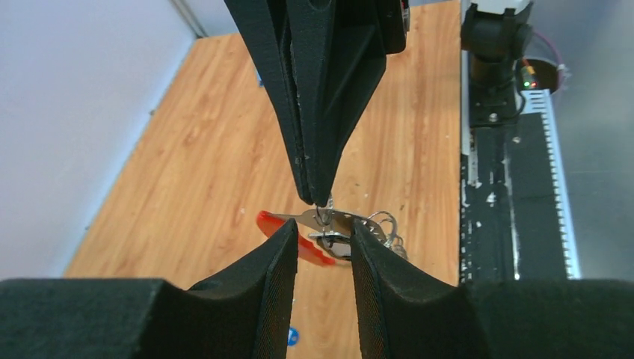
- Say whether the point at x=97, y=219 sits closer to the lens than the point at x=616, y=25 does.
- No
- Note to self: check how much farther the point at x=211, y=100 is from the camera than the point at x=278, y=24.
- Approximately 64.6 centimeters
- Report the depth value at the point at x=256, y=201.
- Approximately 57.1 centimeters
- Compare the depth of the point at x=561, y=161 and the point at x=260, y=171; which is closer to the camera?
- The point at x=561, y=161
